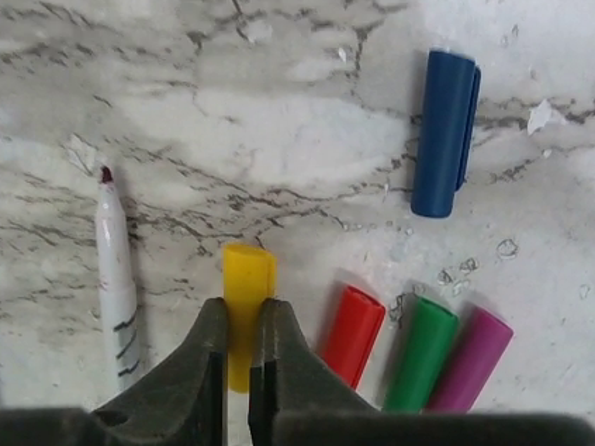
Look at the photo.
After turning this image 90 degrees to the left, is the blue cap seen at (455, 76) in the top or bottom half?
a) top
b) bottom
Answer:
a)
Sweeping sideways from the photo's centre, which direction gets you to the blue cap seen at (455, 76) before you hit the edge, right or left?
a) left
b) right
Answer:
b)
